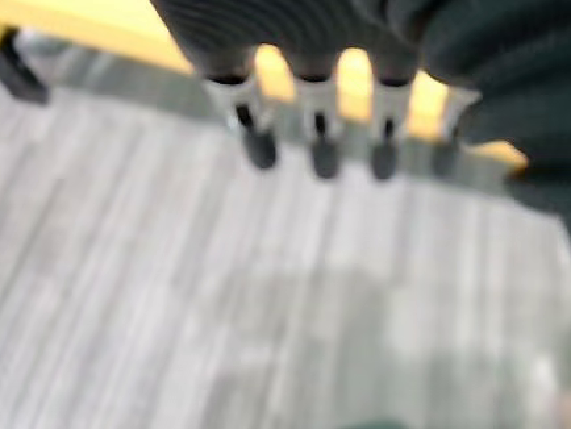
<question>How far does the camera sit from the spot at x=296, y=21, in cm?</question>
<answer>Approximately 9 centimetres.</answer>
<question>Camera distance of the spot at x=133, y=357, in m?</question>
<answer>Around 0.49 metres.</answer>
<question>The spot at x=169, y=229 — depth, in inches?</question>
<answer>About 22 inches from the camera.</answer>
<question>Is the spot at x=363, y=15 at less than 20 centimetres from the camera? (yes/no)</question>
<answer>yes</answer>
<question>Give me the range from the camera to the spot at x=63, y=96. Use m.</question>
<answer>Approximately 0.64 metres.</answer>
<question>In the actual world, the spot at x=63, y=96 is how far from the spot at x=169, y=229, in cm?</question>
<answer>Approximately 26 centimetres.</answer>
